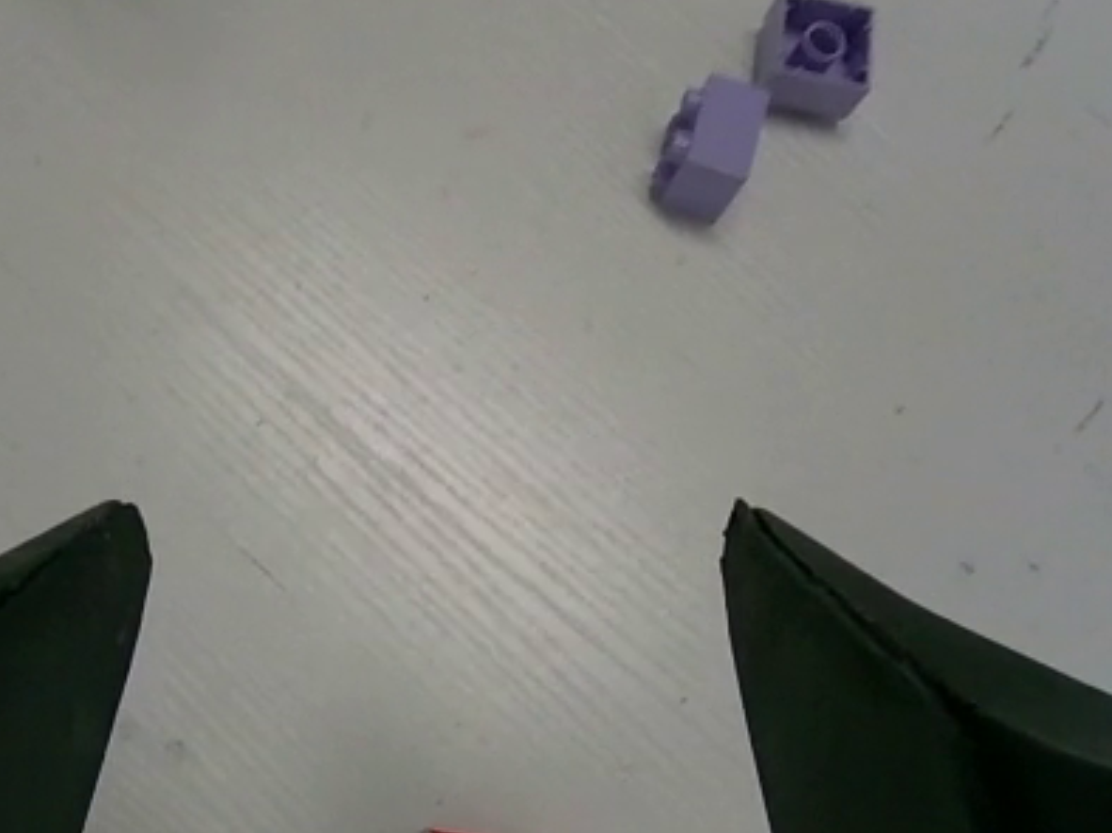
Input: For the lavender brick seen at (709,145), is its width over 2.1 in? Return a boolean.
Output: False
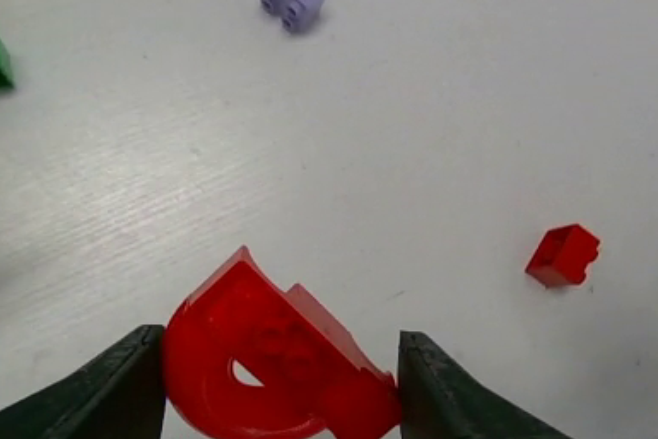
Input: For the red lego seen at (568,246), is its width over 2.9 in? Return a boolean.
Output: False
